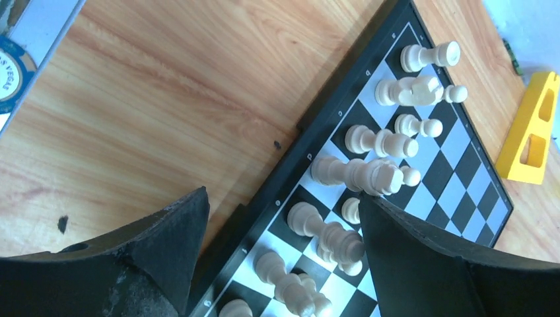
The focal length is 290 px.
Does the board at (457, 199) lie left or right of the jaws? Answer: right
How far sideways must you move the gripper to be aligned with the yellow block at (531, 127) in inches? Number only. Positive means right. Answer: +10.6
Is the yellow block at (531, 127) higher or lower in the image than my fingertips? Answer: higher
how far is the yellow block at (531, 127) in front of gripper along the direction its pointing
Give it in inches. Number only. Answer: 5.6
